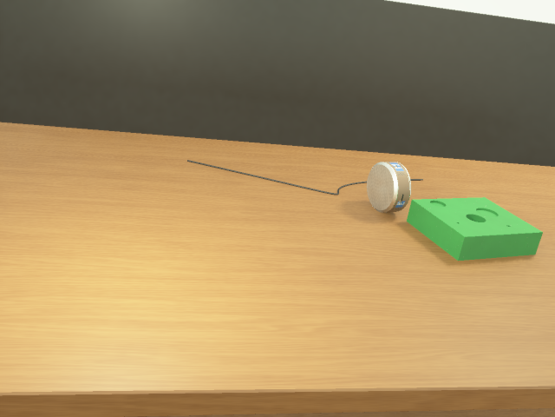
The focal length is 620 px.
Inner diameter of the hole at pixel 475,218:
1.2 inches
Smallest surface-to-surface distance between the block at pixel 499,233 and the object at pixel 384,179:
0.2 inches
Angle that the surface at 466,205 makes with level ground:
0 deg
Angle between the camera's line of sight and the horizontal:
23 deg
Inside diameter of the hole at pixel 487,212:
1.4 inches
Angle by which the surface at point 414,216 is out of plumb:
0 deg
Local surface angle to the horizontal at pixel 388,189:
90 deg
